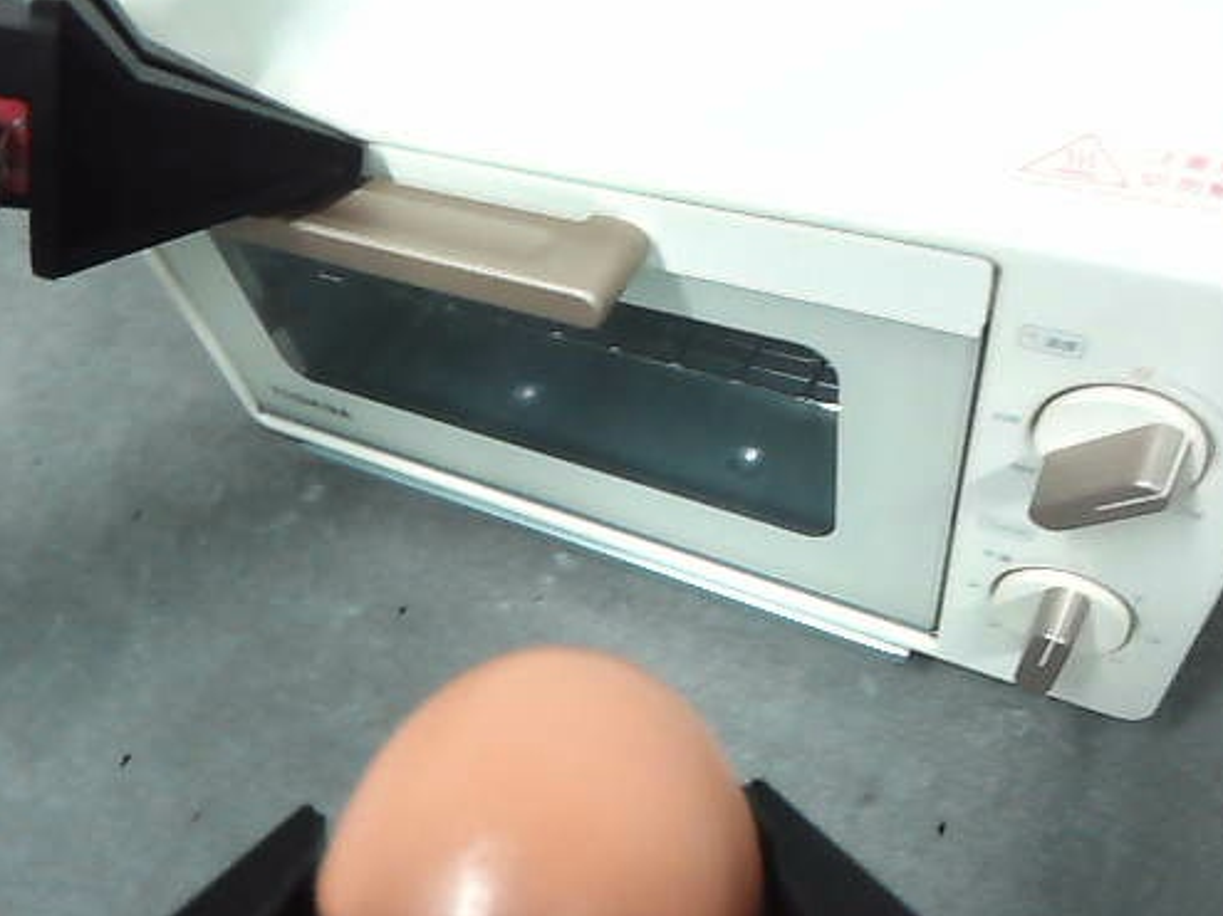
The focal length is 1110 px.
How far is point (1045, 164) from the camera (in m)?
0.230
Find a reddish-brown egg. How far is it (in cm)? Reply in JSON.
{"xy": [535, 887], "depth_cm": 8.6}
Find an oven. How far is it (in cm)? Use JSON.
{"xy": [907, 290], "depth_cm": 24.4}
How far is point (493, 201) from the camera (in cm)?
28.4
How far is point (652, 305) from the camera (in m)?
0.291
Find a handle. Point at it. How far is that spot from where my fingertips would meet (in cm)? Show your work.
Where the fingertips would meet: pixel (536, 829), depth ≈ 12.3 cm
Handle: pixel (484, 251), depth ≈ 27.0 cm
Ahead = object depth - fingertip depth = 27.0 - 12.3 = 14.7 cm
Right of the fingertips ≈ -1.1 cm
Down from the fingertips ≈ -10.5 cm
Distance = √(ahead² + right² + down²) = √(14.7² + (-1.1)² + (-10.5)²) = 18.1 cm
